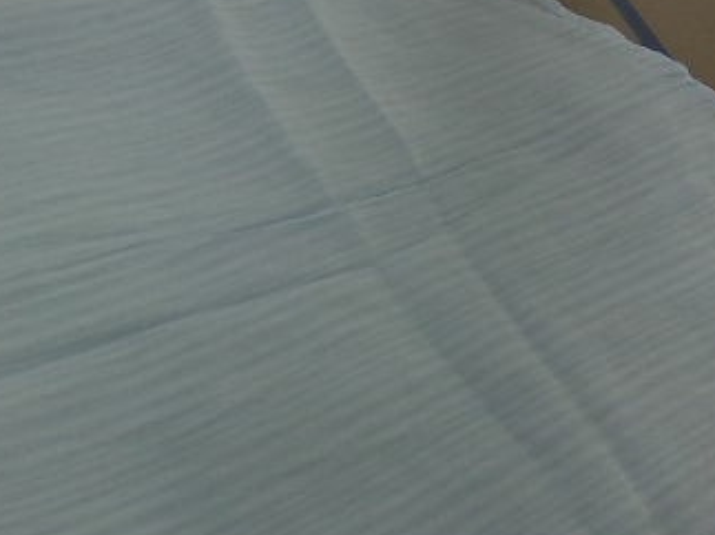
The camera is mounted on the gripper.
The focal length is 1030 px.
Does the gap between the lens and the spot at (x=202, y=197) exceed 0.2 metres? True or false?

True

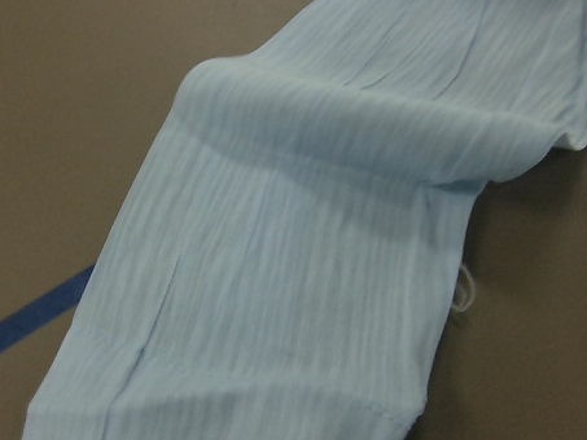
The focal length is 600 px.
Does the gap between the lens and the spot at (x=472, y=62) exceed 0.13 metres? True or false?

True

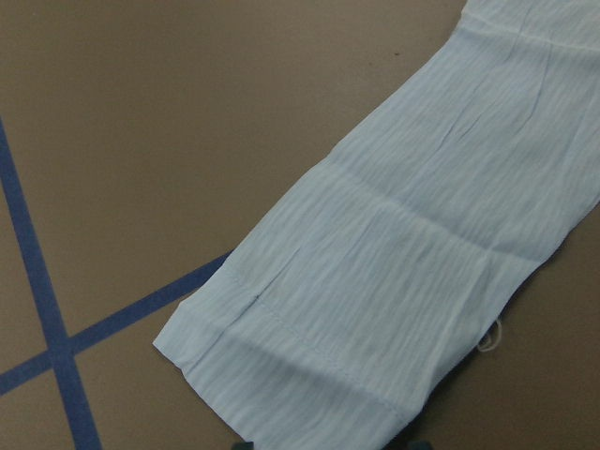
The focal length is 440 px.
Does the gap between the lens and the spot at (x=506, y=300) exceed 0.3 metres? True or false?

False

